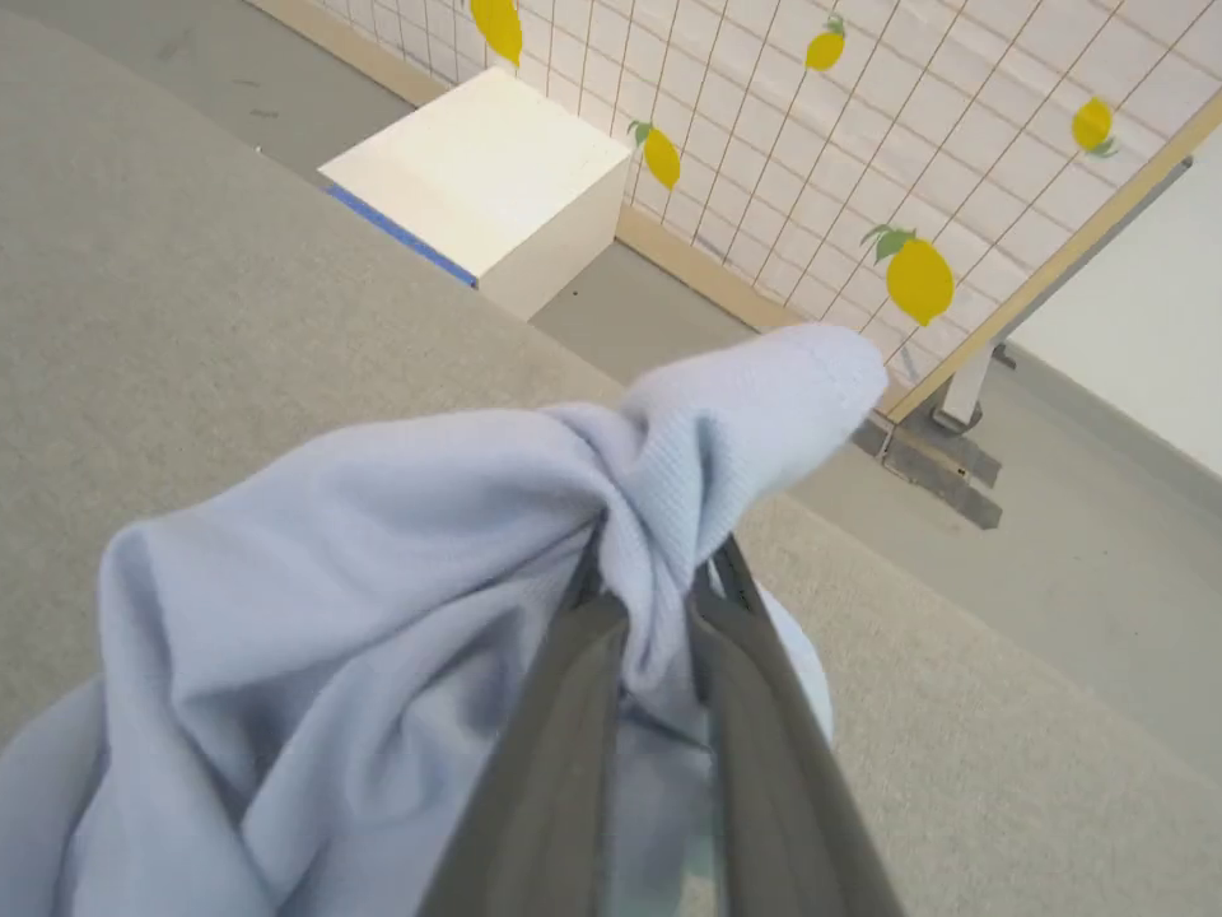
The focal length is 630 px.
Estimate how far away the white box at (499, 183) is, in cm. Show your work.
True span ≈ 27.9 cm
Edges: (402, 119), (600, 251)
Span in the image = √((600 − 402)² + (251 − 119)²) = 238 px
Distance from the camera = focal length × true span / span in the image = 630 × 27.9 / 238 = 73.9 cm
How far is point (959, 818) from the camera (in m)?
0.28
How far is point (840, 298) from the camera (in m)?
0.75
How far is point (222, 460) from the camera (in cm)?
27.2
